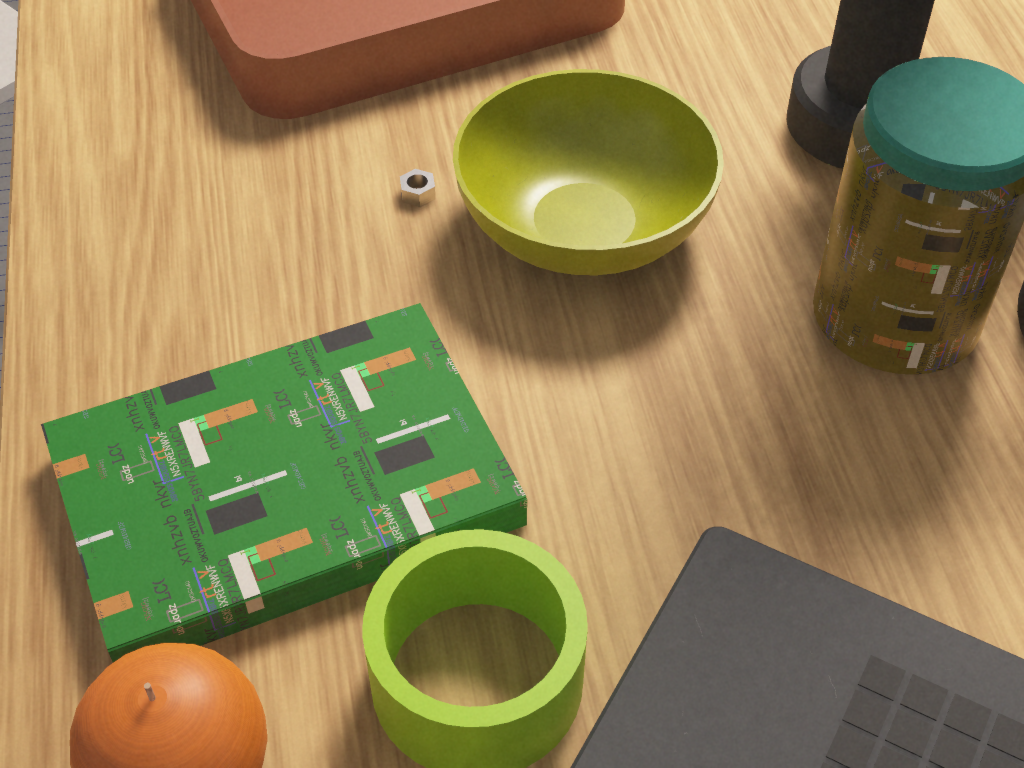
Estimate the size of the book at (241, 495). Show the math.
Actual size: about 19.8 cm
Edge pixels: (77, 548), (483, 419)
Size in the image = sqrt((483 - 77)^2 + (548 - 419)^2) = 426 px
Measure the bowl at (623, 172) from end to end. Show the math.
Actual size: about 14.5 cm
Edge pixels: (455, 172), (721, 172)
Size in the image = 721 - 455 = 266 px
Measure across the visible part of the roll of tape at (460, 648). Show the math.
Actual size: about 9.1 cm
Edge pixels: (364, 648), (585, 648)
Size in the image = 585 - 364 = 221 px
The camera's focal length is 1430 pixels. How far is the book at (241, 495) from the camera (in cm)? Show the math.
Depth = focal length * actual size / size in the image = 1430 * 19.8 / 426 = 66.5 cm
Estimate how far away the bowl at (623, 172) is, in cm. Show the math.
Depth = focal length * actual size / size in the image = 1430 * 14.5 / 266 = 78.0 cm
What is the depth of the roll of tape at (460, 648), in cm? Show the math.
Depth = focal length * actual size / size in the image = 1430 * 9.1 / 221 = 58.9 cm
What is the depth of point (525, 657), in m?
0.638
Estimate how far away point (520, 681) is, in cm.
63.1
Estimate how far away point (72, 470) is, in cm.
67.7
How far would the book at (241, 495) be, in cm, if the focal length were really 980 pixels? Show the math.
Depth = focal length * actual size / size in the image = 980 * 19.8 / 426 = 45.5 cm
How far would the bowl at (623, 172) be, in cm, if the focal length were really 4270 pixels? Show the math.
Depth = focal length * actual size / size in the image = 4270 * 14.5 / 266 = 232.8 cm
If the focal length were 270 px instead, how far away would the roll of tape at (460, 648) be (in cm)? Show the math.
Depth = focal length * actual size / size in the image = 270 * 9.1 / 221 = 11.1 cm
